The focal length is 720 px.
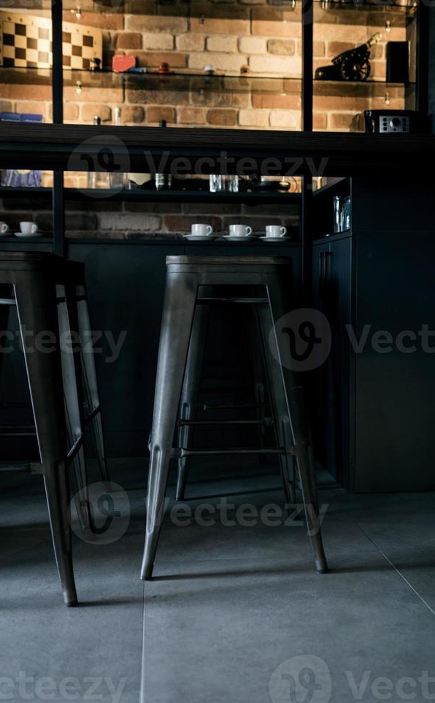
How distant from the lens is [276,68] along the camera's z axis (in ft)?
10.3

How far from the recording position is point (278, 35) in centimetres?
314

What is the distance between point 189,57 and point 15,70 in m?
0.74

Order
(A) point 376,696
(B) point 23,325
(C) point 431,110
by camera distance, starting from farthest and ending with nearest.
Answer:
(C) point 431,110 → (B) point 23,325 → (A) point 376,696

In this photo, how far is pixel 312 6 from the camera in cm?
293

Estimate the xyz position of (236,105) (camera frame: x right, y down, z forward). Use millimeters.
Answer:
(84, -1071, 3143)

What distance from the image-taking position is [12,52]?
3.01m

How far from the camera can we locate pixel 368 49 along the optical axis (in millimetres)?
3171

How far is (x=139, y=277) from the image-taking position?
9.39 ft

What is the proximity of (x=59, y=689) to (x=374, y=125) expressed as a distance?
90.0 inches

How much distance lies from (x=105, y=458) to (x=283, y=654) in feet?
4.30

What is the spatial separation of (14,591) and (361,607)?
2.55 feet

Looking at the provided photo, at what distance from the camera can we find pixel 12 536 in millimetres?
2033

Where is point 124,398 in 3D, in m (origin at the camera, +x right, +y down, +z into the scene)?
(-0.37, 0.19, 2.90)

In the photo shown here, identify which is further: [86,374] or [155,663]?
[86,374]

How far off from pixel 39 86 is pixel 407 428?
2049 mm

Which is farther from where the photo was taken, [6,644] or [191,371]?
[191,371]

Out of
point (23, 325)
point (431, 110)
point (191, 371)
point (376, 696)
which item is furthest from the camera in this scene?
point (431, 110)

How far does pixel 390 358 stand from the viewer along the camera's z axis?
2382 mm

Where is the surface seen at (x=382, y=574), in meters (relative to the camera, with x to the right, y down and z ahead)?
(0.40, 0.53, 1.73)

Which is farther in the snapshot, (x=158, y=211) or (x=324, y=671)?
(x=158, y=211)

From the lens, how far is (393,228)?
2346mm

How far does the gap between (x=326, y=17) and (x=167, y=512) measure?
89.7 inches
